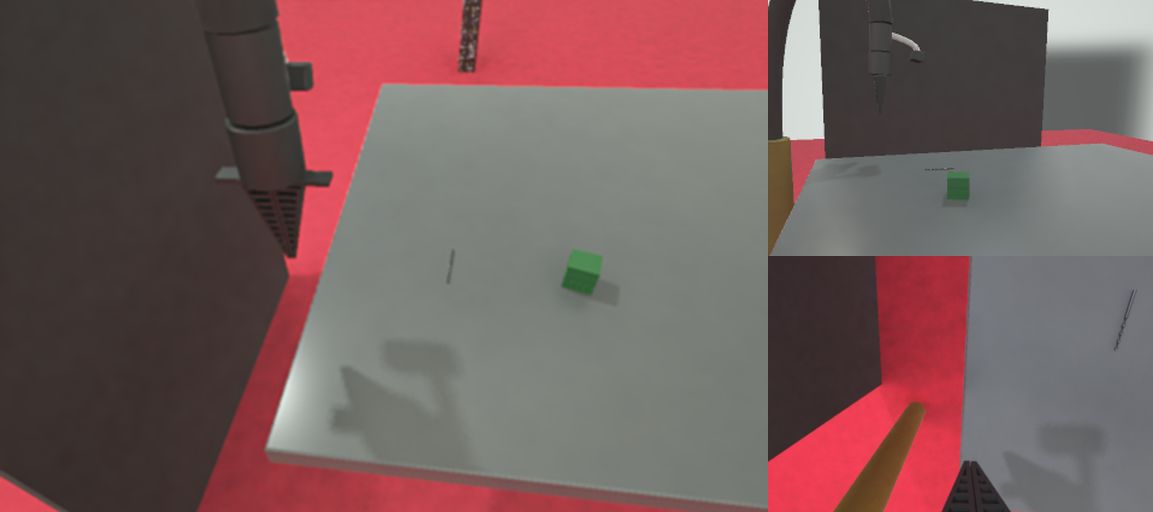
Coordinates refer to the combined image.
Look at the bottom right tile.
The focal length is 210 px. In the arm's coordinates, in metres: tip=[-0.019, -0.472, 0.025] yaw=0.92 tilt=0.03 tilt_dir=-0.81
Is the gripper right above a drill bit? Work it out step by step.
Drill bit: at (1125, 317)
Going straight down, the gripper lands at: (965, 409)
Offset right in the image ≈ 0.161 m
Offset up in the image ≈ 0.107 m
Image right, in the arm's axes = (cos(yaw), sin(yaw)) = (cos(0.92), sin(0.92)) = (0.606, 0.796)
Image up, in the arm's axes = (-sin(yaw), cos(yaw)) = (-0.796, 0.606)
Move = offset right * image right + offset up * image up = 0.161 * (0.606, 0.796) + 0.107 * (-0.796, 0.606) = (0.012, 0.193) m
New position = tip + move = (-0.019, -0.472) + (0.012, 0.193) = (-0.007, -0.279) m
Distance to move = sqrt(0.012^2 + 0.193^2) = 0.193 m
Lined up (within 0.02 m)? 0.193 >= 0.02, so no
